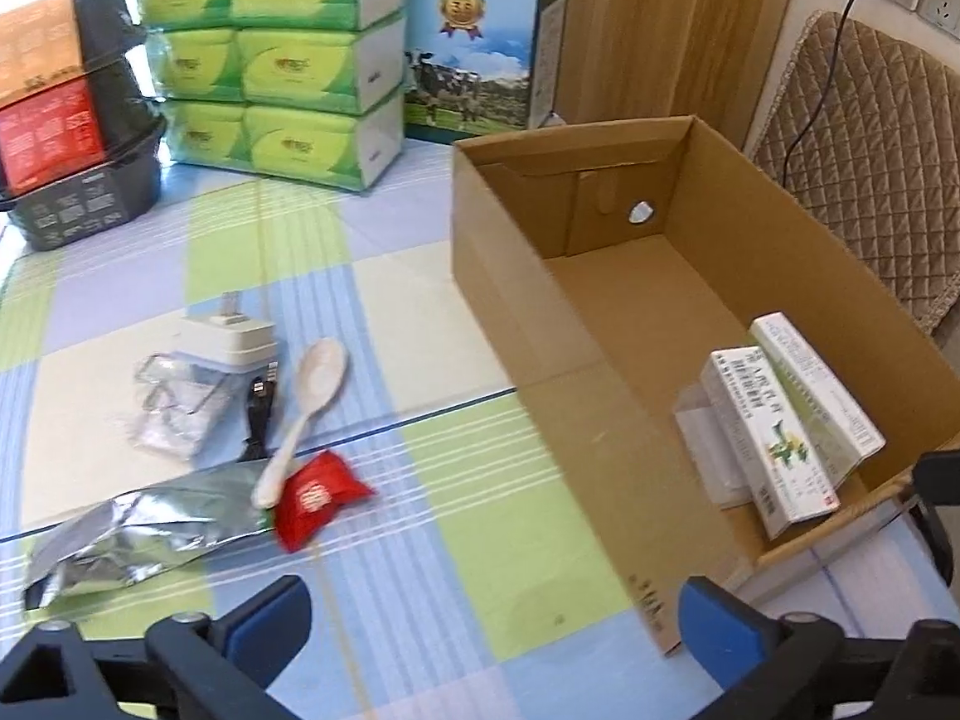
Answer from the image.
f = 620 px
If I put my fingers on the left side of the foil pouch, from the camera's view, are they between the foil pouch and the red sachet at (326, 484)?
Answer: No
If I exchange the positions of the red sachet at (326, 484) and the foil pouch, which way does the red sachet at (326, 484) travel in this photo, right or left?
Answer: Left
